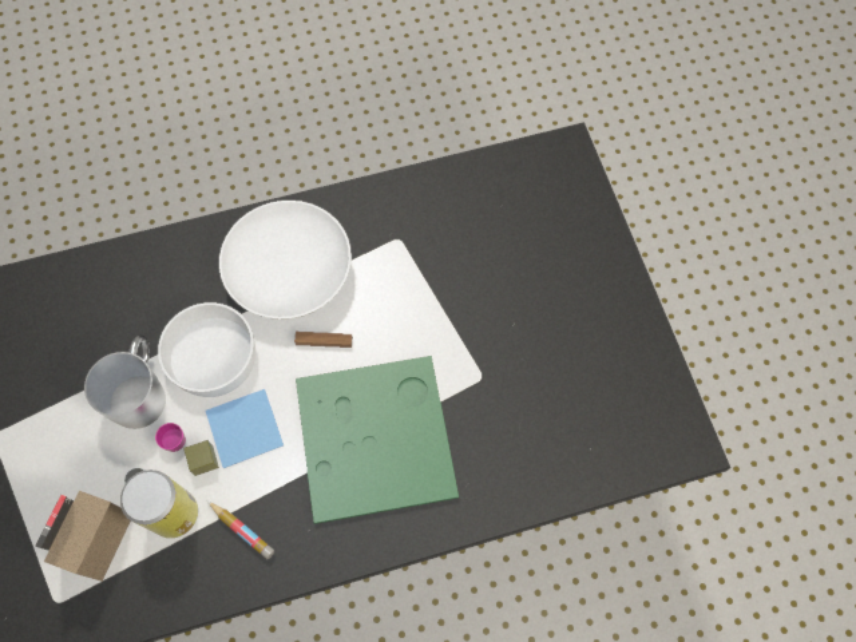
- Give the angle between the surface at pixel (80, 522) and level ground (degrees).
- 0°
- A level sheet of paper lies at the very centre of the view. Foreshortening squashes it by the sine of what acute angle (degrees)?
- 68°
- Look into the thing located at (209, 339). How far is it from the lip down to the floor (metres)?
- 0.04m
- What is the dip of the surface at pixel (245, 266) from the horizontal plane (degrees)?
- 35°
